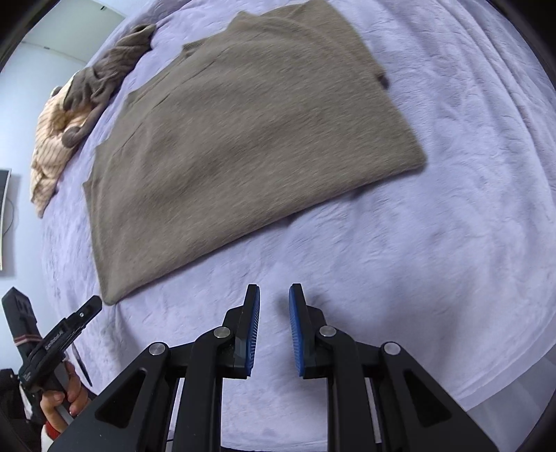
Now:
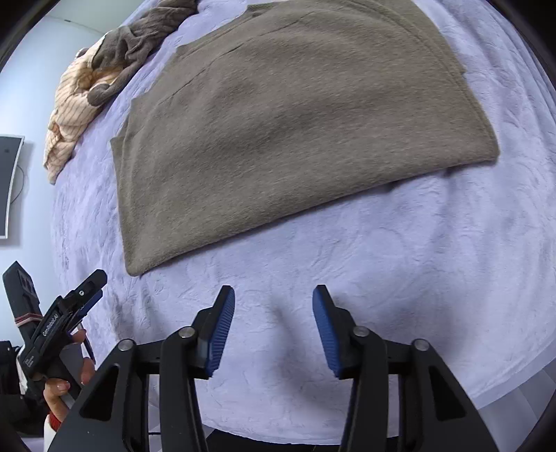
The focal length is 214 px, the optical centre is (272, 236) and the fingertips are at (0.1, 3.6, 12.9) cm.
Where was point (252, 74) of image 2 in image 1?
[175, 126]
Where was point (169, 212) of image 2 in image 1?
[127, 252]
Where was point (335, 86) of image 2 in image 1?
[236, 129]
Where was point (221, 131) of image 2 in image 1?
[153, 184]
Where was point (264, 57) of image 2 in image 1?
[184, 106]
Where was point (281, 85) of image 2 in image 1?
[195, 134]
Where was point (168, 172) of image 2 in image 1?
[123, 219]
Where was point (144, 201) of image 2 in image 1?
[110, 243]
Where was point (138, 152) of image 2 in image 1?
[101, 200]
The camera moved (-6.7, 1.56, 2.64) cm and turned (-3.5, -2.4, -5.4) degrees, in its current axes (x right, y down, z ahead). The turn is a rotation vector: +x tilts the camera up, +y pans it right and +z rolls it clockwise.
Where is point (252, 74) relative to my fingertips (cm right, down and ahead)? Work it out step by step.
Same point in image 1: (175, 126)
Lens distortion: too large to triangulate
Depth ≈ 16.2 cm
Right of the camera ≈ -2.0 cm
Down from the camera ≈ -15.6 cm
From the fingertips = (right, down, depth) − fingertips = (-2.0, -15.6, 16.2) − (0.1, 3.6, 12.9) = (-2.1, -19.2, 3.3) cm
Is that point where the fingertips would close? no
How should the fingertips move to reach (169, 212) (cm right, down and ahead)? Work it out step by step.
Same point in image 1: (127, 252)
Lens distortion: too large to triangulate
Depth ≈ 21.1 cm
Right of the camera ≈ -11.2 cm
Down from the camera ≈ -2.6 cm
From the fingertips = (right, down, depth) − fingertips = (-11.2, -2.6, 21.1) − (0.1, 3.6, 12.9) = (-11.3, -6.2, 8.2) cm
Is that point where the fingertips would close? no
